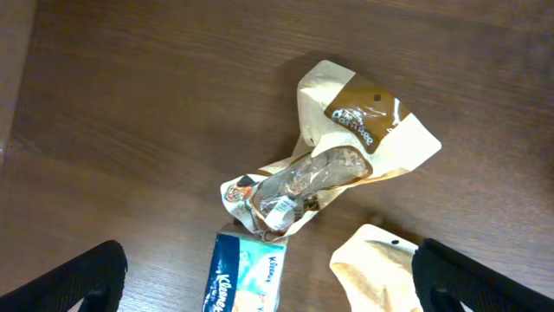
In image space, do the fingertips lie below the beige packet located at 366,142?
yes
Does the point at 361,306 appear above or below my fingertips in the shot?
below
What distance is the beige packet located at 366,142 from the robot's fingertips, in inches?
8.8 inches
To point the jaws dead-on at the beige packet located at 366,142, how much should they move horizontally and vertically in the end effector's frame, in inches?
right 3.7 inches, down 1.7 inches
